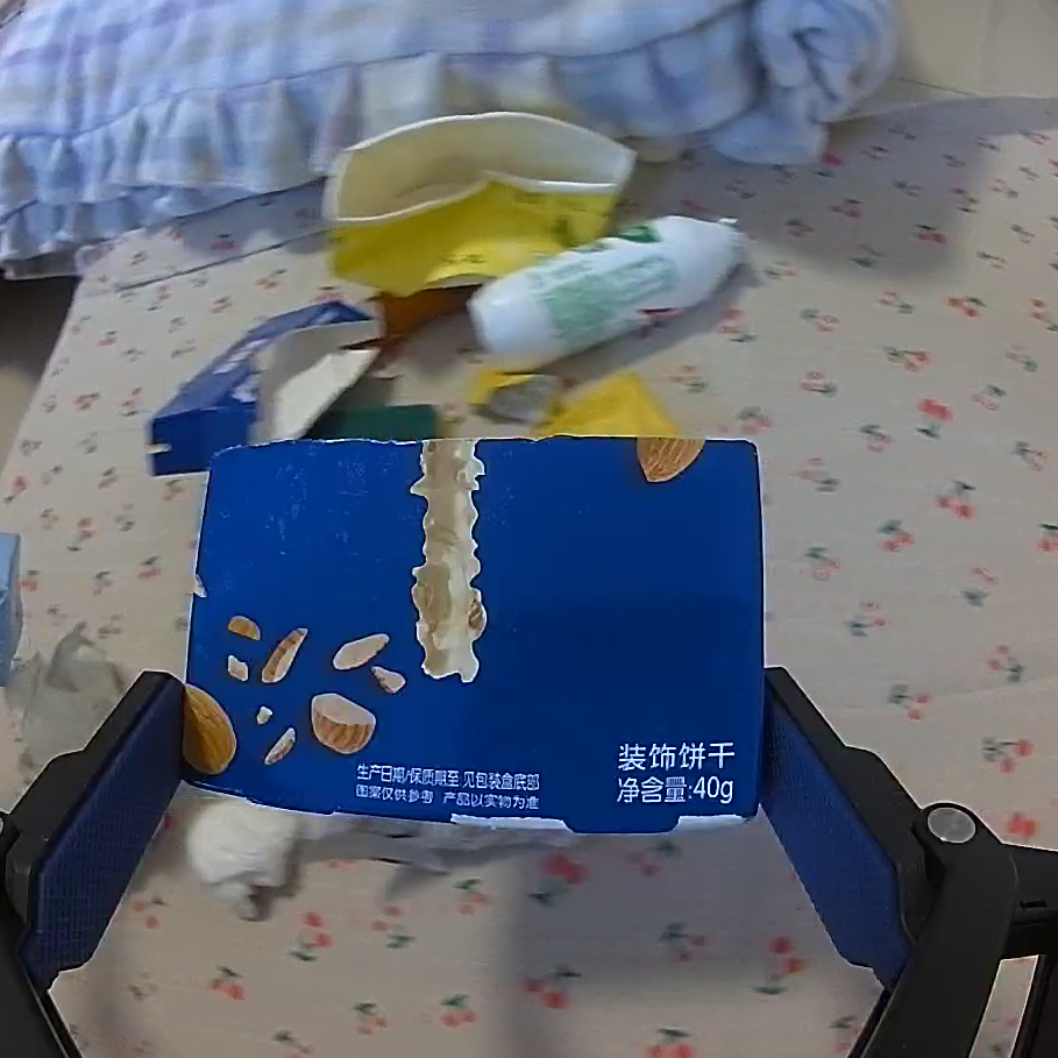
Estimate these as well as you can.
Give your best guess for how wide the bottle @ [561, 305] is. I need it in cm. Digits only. 3.8
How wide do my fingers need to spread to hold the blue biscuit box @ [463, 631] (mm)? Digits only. 57
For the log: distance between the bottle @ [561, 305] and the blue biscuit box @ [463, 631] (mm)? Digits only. 189
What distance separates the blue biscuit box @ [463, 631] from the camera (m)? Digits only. 0.103
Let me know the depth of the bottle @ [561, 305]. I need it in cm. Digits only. 26.6
